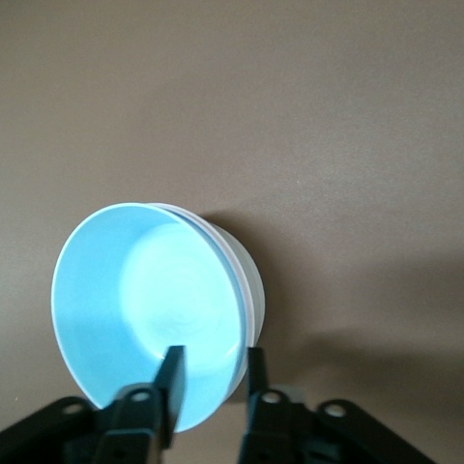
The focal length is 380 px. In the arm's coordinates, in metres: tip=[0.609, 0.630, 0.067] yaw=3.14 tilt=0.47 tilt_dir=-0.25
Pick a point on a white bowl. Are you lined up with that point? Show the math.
White bowl: pixel (244, 280)
Going straight down, the gripper lands at: (265, 336)
Error right in the image ≈ 0.001 m
Error up in the image ≈ 0.036 m
Image right, in the arm's axes = (cos(yaw), sin(yaw)) = (cos(3.14), sin(3.14)) = (-1.000, 0.002)
Image up, in the arm's axes = (-sin(yaw), cos(yaw)) = (-0.002, -1.000)
Move = error right × image right + error up × image up = 0.001 × (-1.000, 0.002) + 0.036 × (-0.002, -1.000) = (-0.001, -0.036) m
Goal = tip + move = (0.609, 0.630) + (-0.001, -0.036) = (0.608, 0.594) m
Length of the move = √((-0.001)² + (-0.036)²) = 0.036 m
Lined up (within 0.02 m)? 0.036 ≥ 0.02, so no
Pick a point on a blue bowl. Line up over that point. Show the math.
Blue bowl: pixel (147, 309)
Going straight down, the gripper lands at: (265, 336)
Error right in the image ≈ -0.080 m
Error up in the image ≈ 0.011 m
Image right, in the arm's axes = (cos(yaw), sin(yaw)) = (cos(3.14), sin(3.14)) = (-1.000, 0.002)
Image up, in the arm's axes = (-sin(yaw), cos(yaw)) = (-0.002, -1.000)
Move = error right × image right + error up × image up = -0.080 × (-1.000, 0.002) + 0.011 × (-0.002, -1.000) = (0.080, -0.011) m
Goal = tip + move = (0.609, 0.630) + (0.080, -0.011) = (0.689, 0.619) m
Length of the move = √(0.080² + (-0.011)²) = 0.081 m
Lined up already (within 0.02 m)? 0.081 ≥ 0.02, so no
